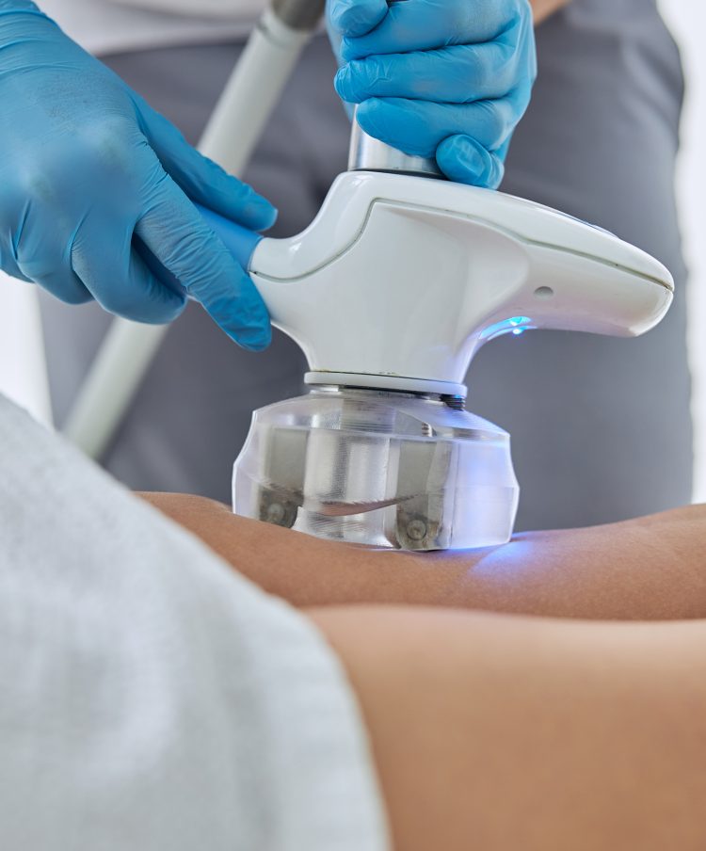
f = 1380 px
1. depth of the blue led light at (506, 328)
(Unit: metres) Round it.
0.54 m
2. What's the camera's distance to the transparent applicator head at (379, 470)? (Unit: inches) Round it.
20 in
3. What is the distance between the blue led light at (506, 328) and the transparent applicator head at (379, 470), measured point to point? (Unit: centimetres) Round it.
8 cm
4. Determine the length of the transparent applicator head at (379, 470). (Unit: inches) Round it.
4 in
